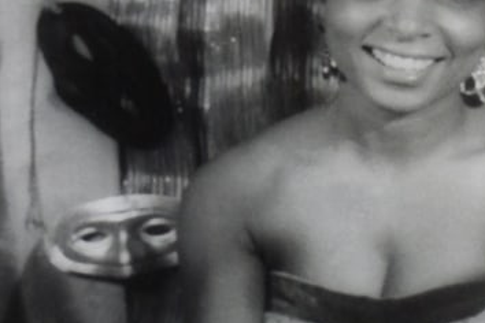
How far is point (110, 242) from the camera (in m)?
1.238
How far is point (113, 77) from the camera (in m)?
1.212
